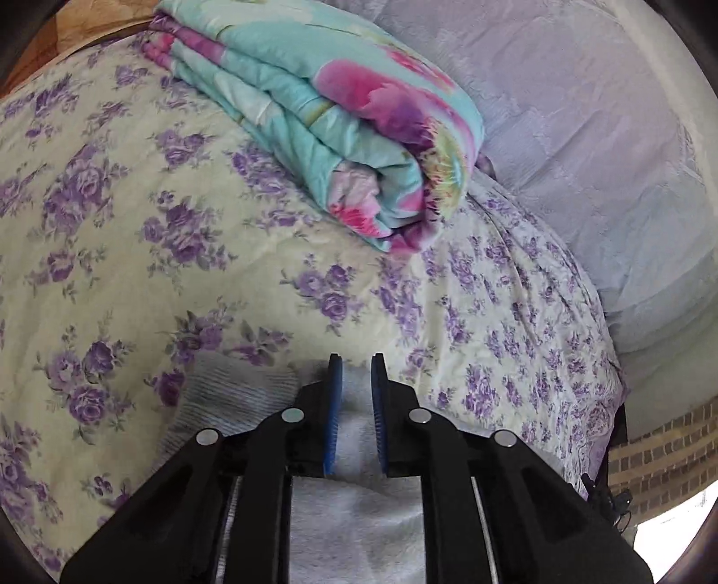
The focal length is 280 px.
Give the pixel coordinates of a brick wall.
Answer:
[664, 458]

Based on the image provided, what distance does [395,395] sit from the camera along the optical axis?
0.093 metres

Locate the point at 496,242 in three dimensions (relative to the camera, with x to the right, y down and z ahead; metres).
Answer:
(0.263, -0.099, 0.464)

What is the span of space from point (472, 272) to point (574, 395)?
0.489 metres

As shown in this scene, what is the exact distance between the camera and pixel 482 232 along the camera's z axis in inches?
17.61

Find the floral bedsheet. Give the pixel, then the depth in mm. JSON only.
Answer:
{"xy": [134, 234], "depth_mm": 117}

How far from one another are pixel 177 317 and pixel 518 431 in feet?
1.334

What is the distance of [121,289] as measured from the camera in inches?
4.13

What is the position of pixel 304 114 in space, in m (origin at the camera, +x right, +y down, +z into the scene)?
(-0.042, -0.144, 0.183)

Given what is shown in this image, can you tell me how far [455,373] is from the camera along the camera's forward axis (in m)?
0.260

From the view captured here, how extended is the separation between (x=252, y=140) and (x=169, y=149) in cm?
7.6

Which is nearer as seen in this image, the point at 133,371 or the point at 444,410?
the point at 133,371

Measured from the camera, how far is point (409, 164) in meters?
0.184

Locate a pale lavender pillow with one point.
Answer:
[583, 157]

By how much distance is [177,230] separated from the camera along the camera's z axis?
0.136 metres

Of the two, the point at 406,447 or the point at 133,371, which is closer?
the point at 406,447

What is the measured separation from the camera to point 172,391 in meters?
0.107

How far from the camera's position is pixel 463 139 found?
0.245m

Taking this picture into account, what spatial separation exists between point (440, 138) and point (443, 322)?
0.177 meters

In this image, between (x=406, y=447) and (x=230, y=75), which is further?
(x=230, y=75)
